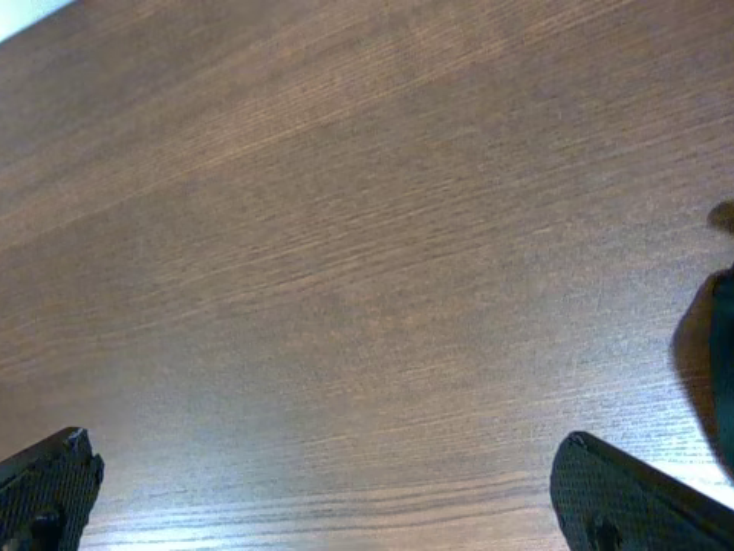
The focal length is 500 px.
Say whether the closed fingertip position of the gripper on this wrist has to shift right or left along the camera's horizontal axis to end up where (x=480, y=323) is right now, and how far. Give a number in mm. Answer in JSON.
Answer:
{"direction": "right", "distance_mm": 78}

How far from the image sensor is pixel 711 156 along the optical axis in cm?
28.3

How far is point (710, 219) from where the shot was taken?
0.938ft

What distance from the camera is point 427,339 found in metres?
0.32

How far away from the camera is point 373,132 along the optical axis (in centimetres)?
31.5

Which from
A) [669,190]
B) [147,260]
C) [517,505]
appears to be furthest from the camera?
[147,260]

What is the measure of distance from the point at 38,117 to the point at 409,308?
317 mm

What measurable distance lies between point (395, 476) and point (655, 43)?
11.83 inches

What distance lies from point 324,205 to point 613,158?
17.1 centimetres

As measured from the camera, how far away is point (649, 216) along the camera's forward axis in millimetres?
291

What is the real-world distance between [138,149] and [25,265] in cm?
14.2

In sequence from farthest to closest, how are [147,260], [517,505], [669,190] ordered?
[147,260]
[517,505]
[669,190]

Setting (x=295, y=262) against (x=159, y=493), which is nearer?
(x=295, y=262)

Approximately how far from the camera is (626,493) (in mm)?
77

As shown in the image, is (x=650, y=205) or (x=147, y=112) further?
(x=147, y=112)

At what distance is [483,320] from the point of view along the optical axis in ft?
1.03

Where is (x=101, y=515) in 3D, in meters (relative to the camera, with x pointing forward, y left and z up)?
(0.389, 0.219, -0.197)

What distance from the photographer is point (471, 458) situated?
0.33 metres

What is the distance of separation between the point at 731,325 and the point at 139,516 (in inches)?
16.62

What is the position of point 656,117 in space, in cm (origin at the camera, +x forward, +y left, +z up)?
(28.5, -15.9, 8.7)

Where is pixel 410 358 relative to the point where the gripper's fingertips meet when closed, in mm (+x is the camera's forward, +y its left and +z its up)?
(231, -36, -19)

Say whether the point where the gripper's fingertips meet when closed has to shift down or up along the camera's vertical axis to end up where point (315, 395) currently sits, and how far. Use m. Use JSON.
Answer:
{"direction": "down", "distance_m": 0.048}

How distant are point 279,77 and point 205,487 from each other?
302 millimetres

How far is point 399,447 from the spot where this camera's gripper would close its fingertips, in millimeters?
254

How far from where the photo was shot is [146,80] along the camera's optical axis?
34.0 centimetres

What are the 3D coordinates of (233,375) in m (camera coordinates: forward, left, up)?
(0.352, 0.097, -0.072)

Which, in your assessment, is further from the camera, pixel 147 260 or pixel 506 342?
pixel 147 260
